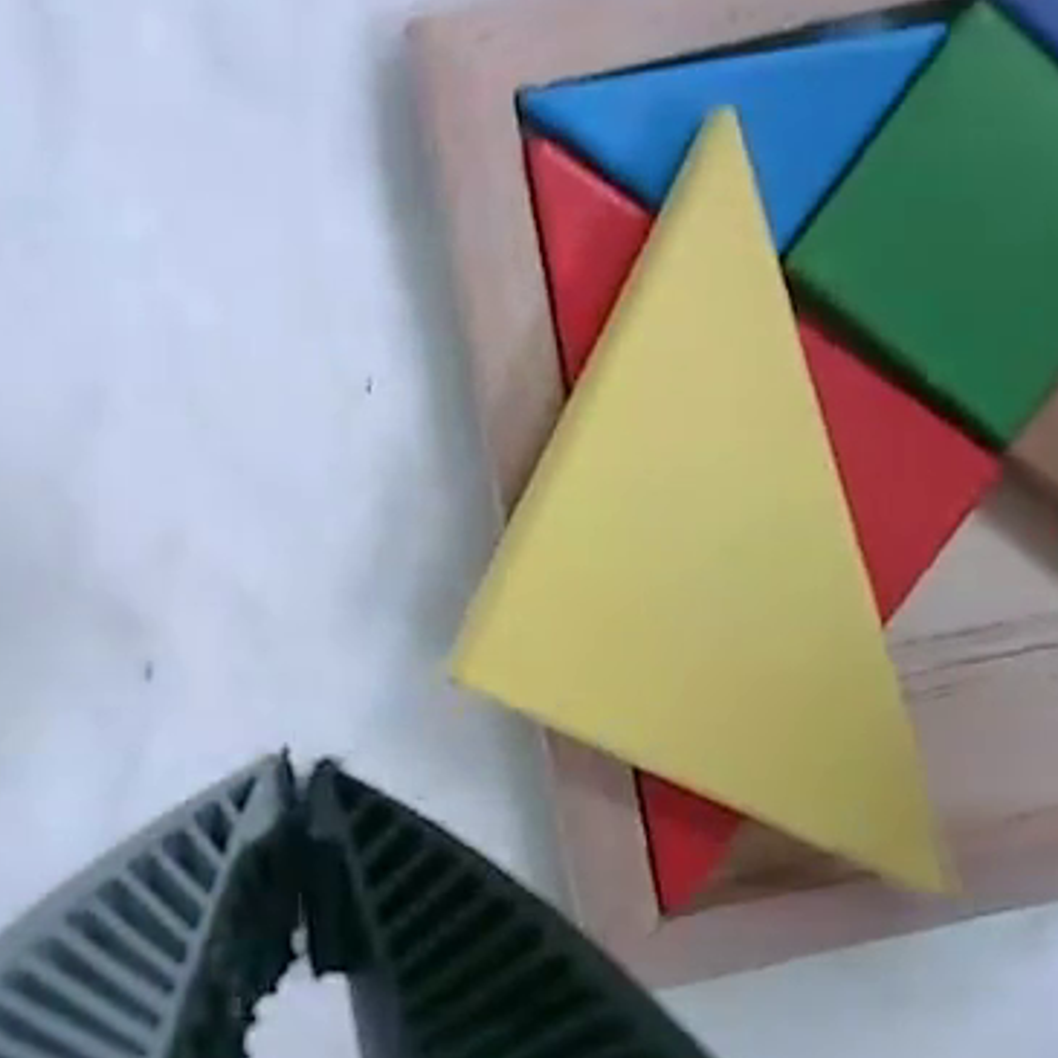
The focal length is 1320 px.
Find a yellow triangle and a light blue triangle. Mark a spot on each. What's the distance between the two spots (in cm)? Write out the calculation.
Yellow triangle: at (720, 540), depth ≈ 14.2 cm
Light blue triangle: at (749, 102), depth ≈ 13.4 cm
Offset in the image plane ≈ 4.4 cm
Depth offset = 14.2 - 13.4 = 0.8 cm
Distance = √(offset in the image plane² + depth offset²) = √(4.4² + 0.8²) = 4.5 cm
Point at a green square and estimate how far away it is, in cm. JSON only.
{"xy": [995, 204], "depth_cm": 13.6}
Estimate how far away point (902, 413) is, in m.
0.143
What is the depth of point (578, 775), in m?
0.154
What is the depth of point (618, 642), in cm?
14.3
